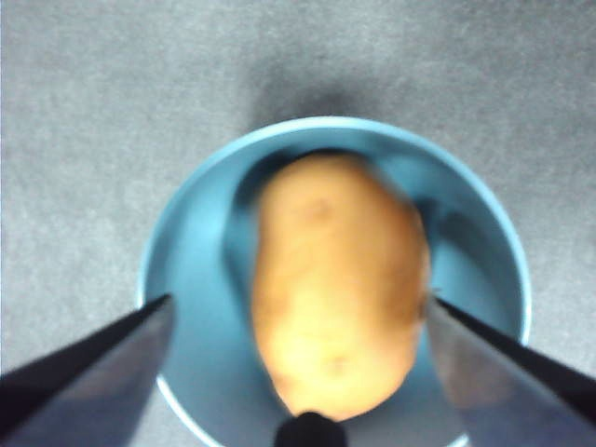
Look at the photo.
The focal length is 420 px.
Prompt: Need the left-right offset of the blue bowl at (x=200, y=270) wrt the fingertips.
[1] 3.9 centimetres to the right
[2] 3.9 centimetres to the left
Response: 2

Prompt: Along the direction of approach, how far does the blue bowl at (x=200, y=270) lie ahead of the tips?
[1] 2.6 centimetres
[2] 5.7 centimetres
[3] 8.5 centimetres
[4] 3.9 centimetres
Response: 1

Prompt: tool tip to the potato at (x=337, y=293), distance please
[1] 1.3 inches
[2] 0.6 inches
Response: 2

